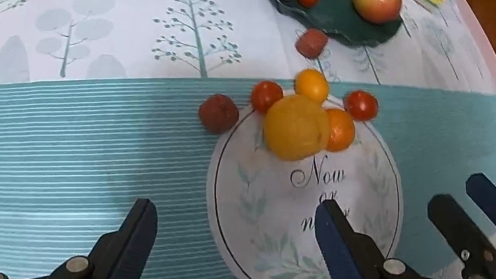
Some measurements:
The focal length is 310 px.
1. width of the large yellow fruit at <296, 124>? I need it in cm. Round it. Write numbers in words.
five centimetres
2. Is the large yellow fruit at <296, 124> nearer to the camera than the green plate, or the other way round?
the large yellow fruit
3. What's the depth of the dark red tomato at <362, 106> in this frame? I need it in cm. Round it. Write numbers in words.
twenty-eight centimetres
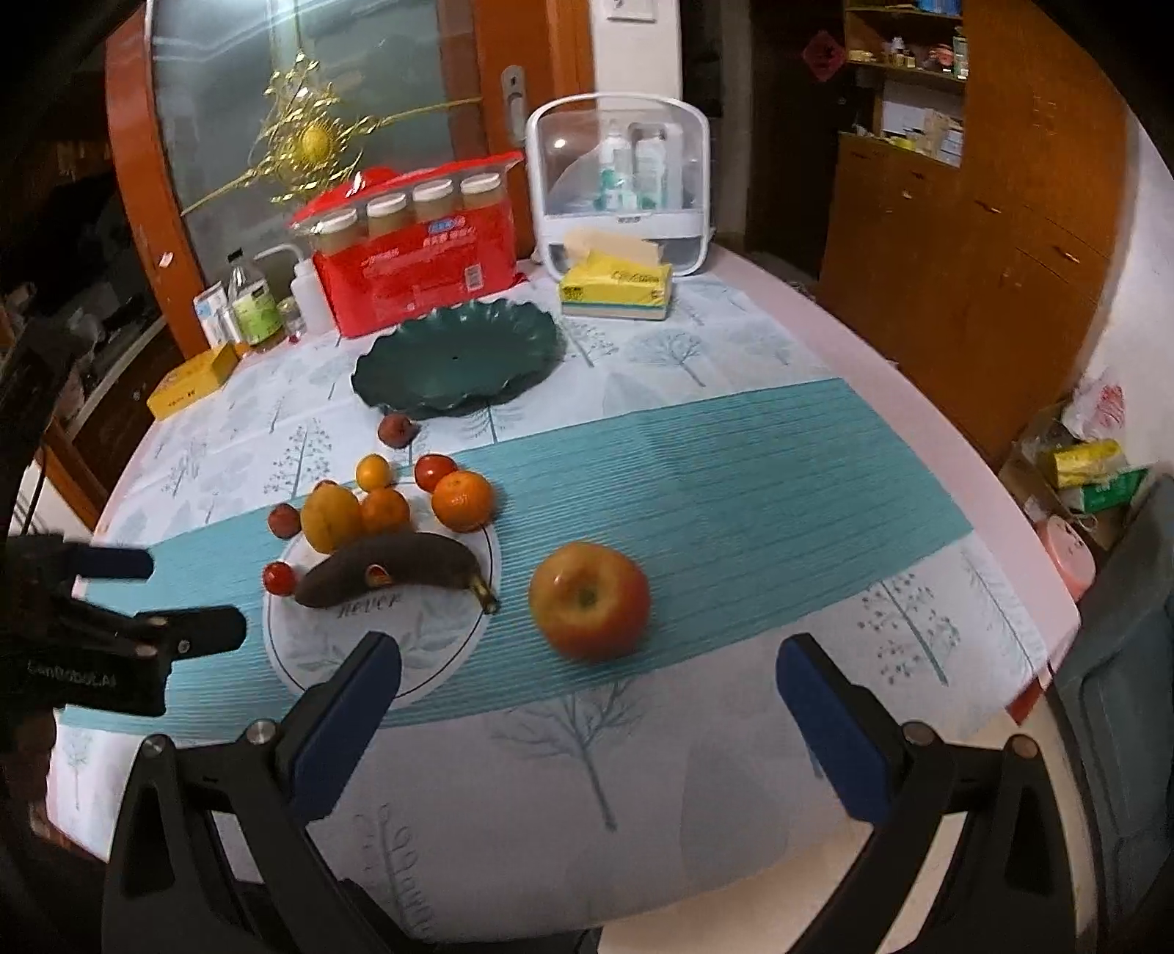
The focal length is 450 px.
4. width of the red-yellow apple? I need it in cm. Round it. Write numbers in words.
seven centimetres
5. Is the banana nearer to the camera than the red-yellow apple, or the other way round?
the red-yellow apple
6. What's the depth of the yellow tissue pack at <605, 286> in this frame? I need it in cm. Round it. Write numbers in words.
fifty-one centimetres
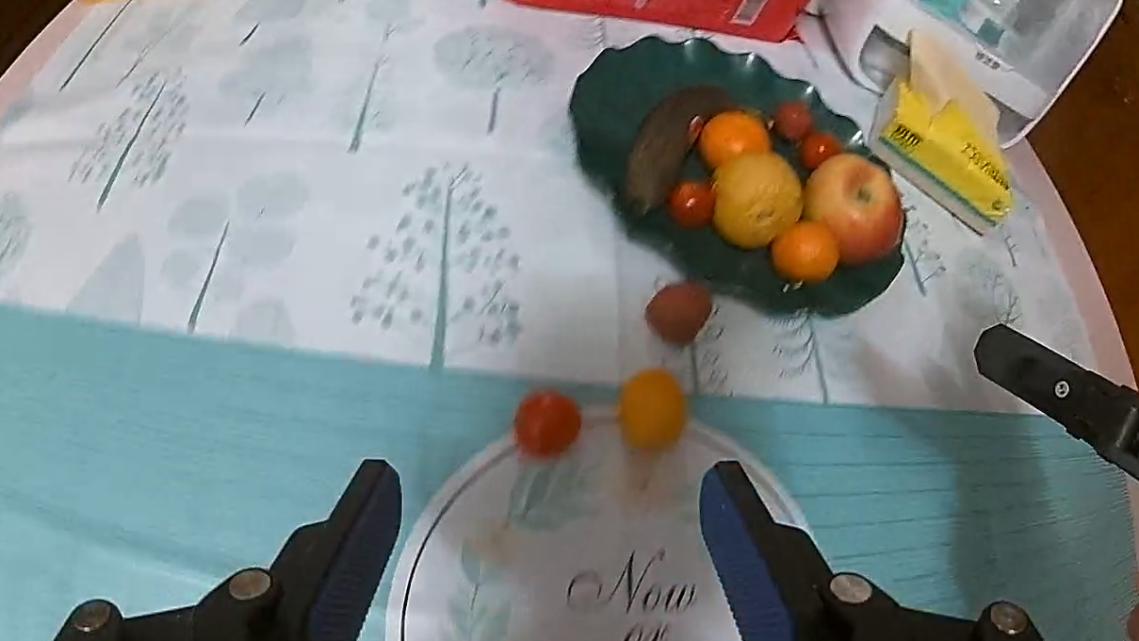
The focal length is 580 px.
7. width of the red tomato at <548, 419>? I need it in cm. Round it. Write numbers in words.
three centimetres
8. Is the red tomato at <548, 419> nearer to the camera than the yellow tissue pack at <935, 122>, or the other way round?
the red tomato
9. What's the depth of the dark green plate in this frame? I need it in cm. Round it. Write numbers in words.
thirty-seven centimetres
